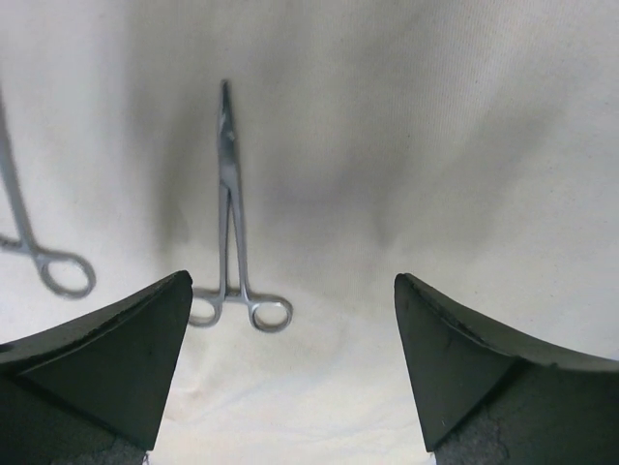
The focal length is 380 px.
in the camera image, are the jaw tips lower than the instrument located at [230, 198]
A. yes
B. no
A
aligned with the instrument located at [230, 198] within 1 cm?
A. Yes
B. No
B
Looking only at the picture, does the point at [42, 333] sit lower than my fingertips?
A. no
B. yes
B
